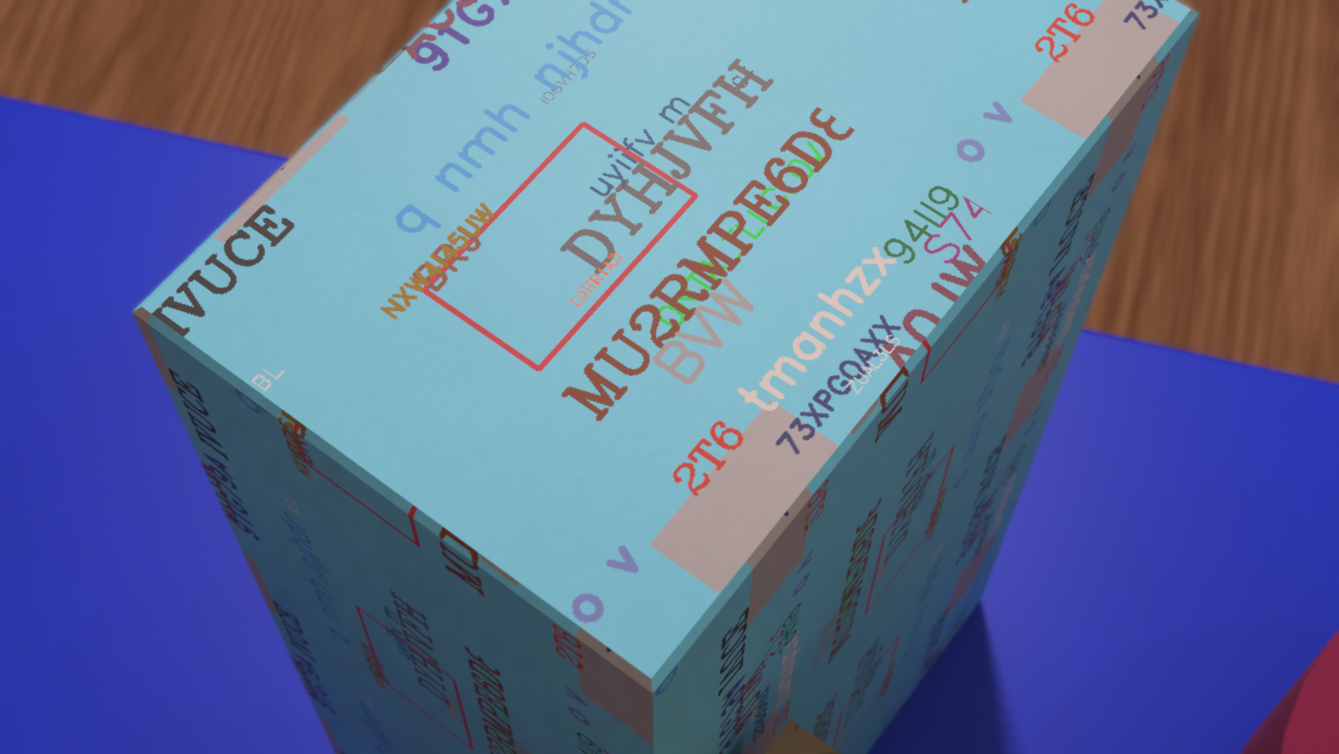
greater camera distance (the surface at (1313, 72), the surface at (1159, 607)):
the surface at (1313, 72)
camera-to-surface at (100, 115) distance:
127.0 centimetres
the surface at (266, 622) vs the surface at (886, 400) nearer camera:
the surface at (886, 400)
